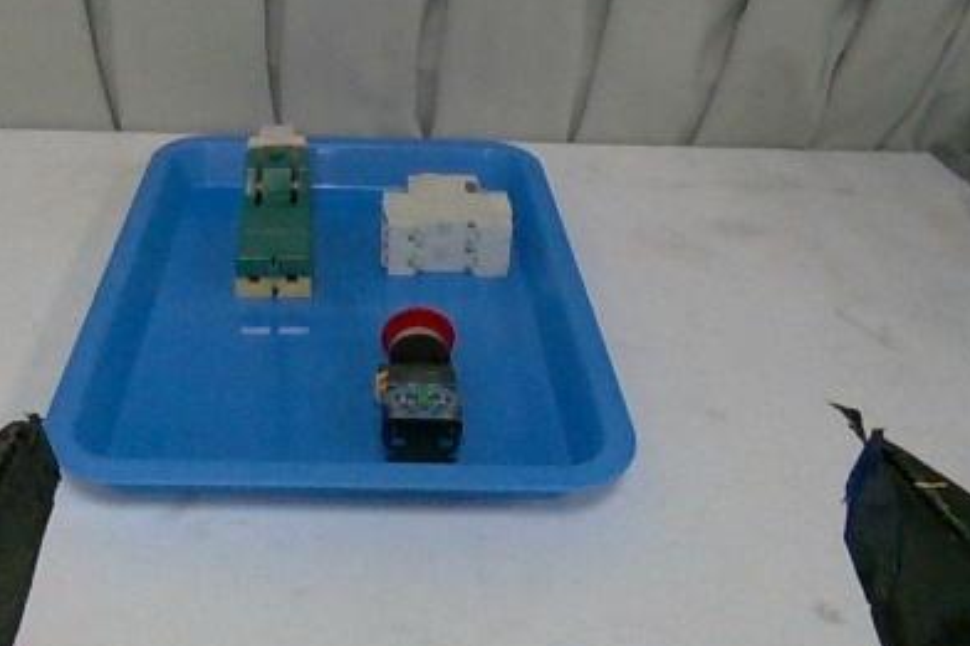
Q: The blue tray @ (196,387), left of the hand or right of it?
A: Left.
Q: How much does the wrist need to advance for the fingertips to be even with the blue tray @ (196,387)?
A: About 0.316 meters.
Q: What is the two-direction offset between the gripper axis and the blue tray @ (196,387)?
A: 0.085 meters to the left and 0.255 meters down.
